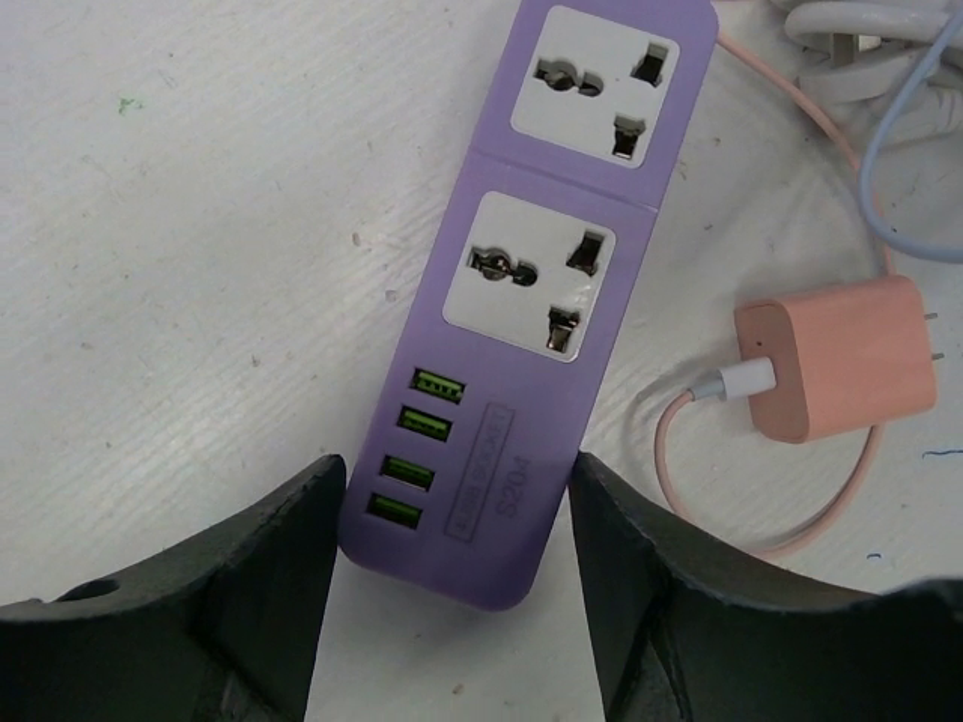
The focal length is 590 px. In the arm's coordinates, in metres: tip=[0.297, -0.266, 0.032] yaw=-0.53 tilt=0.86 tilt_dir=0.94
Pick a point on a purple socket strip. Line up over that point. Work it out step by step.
Purple socket strip: pixel (565, 239)
Spot straight below the gripper: (458, 462)
Offset right in the picture ≈ 0.023 m
Offset up in the picture ≈ 0.053 m
Picture right, in the arm's axes = (cos(yaw), sin(yaw)) = (cos(-0.53), sin(-0.53)) = (0.863, -0.506)
Picture up, in the arm's axes = (-sin(yaw), cos(yaw)) = (0.506, 0.863)
Move = offset right · picture right + offset up · picture up = 0.023 · (0.863, -0.506) + 0.053 · (0.506, 0.863) = (0.047, 0.034) m
New position = tip + move = (0.297, -0.266) + (0.047, 0.034) = (0.344, -0.232) m
Distance to move = √(0.047² + 0.034²) = 0.058 m
Lined up to begin with (within 0.02 m)? 0.058 ≥ 0.02, so no
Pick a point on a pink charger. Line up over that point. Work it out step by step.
Pink charger: pixel (837, 358)
Spot straight below the gripper: (458, 462)
Offset right in the picture ≈ 0.103 m
Offset up in the picture ≈ 0.027 m
Picture right, in the arm's axes = (cos(yaw), sin(yaw)) = (cos(-0.53), sin(-0.53)) = (0.863, -0.506)
Picture up, in the arm's axes = (-sin(yaw), cos(yaw)) = (0.506, 0.863)
Move = offset right · picture right + offset up · picture up = 0.103 · (0.863, -0.506) + 0.027 · (0.506, 0.863) = (0.103, -0.029) m
New position = tip + move = (0.297, -0.266) + (0.103, -0.029) = (0.400, -0.295) m
Distance to move = √(0.103² + (-0.029)²) = 0.107 m
Lined up to begin with (within 0.02 m)? 0.107 ≥ 0.02, so no
